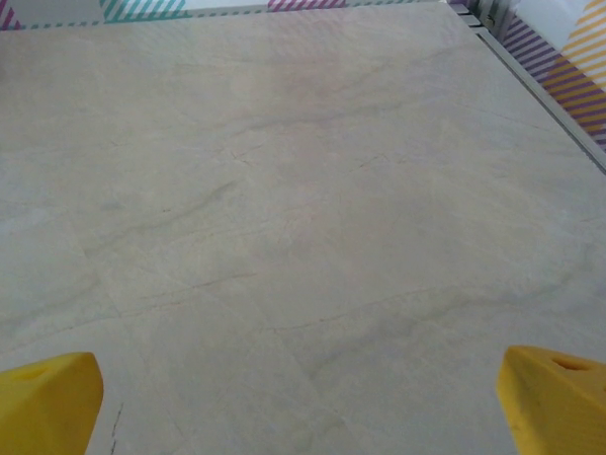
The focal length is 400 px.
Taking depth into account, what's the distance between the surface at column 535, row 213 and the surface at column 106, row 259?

About 25.1 cm.

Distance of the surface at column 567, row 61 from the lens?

About 38.7 cm.

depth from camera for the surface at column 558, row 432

About 7.6 cm.

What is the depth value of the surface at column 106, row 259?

About 21.4 cm.

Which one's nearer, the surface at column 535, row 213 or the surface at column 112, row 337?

The surface at column 112, row 337.

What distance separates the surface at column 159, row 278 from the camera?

About 20.7 cm.

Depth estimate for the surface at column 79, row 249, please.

About 21.7 cm.

